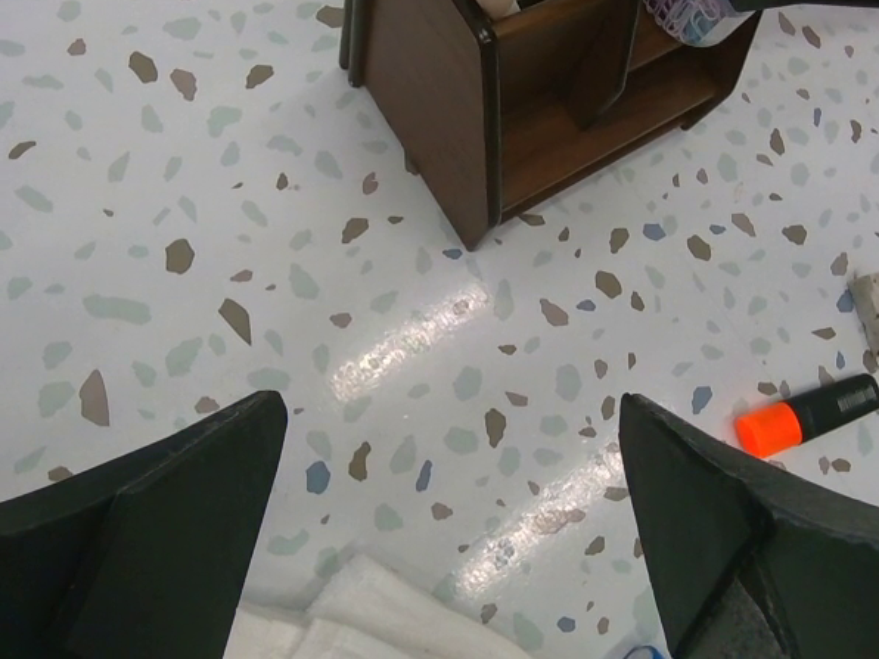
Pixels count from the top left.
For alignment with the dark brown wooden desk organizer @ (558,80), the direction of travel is right.
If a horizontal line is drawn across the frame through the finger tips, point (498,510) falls below it.
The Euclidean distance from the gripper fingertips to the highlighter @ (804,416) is 0.280 meters.
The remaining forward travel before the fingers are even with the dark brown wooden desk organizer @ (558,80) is 0.205 meters.
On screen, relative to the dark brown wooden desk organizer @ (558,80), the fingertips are lower.
